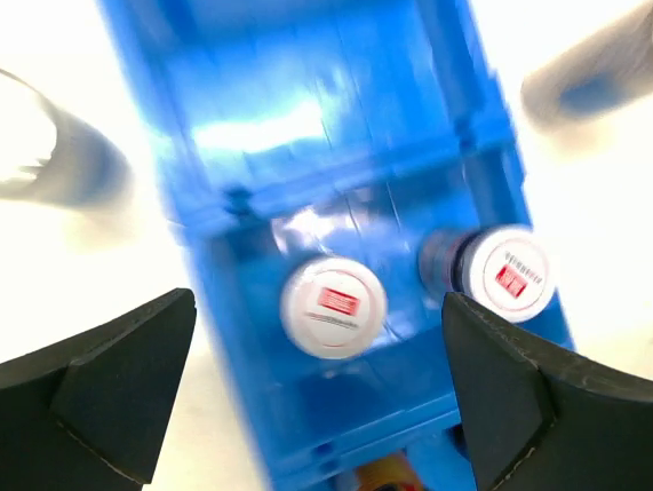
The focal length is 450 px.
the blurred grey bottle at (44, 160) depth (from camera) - 20.0cm
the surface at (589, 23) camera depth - 39.6cm
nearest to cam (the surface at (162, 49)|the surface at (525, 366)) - The surface at (525, 366)
